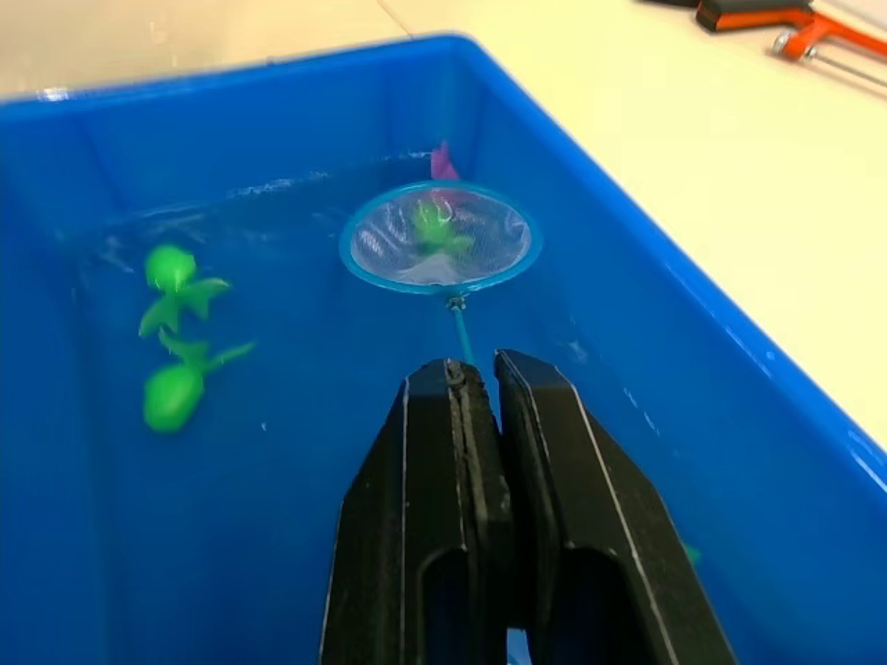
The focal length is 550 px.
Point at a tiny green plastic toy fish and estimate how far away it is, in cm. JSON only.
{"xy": [171, 269], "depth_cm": 21.1}
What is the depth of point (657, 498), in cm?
6.1
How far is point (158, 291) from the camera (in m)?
0.214
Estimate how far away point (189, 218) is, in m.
0.238
